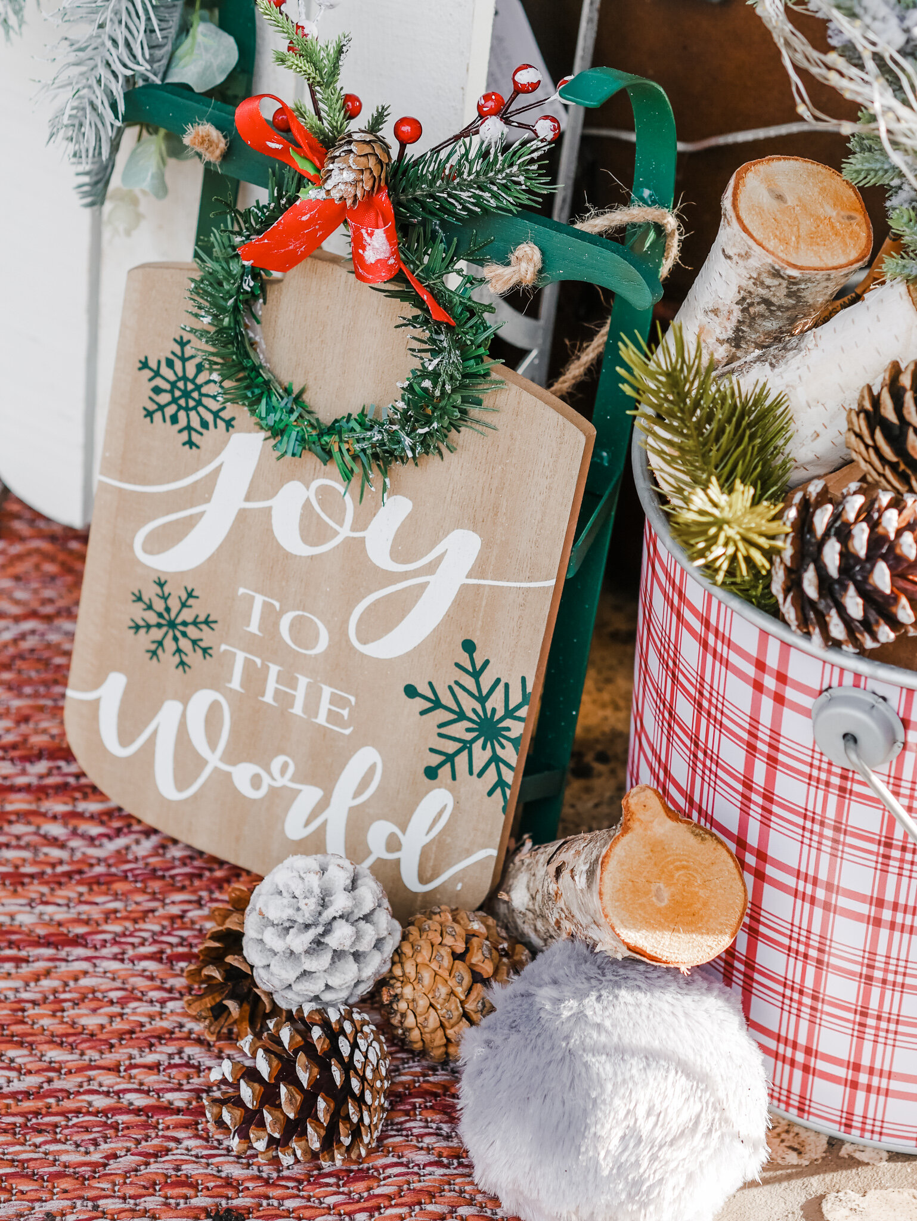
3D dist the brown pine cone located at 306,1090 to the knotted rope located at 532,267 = 31 cm
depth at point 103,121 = 66 cm
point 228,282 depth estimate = 63 cm
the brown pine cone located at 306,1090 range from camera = 59 cm
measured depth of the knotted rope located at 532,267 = 59 cm
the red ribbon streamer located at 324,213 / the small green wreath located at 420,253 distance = 4 cm
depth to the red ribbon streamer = 59 cm
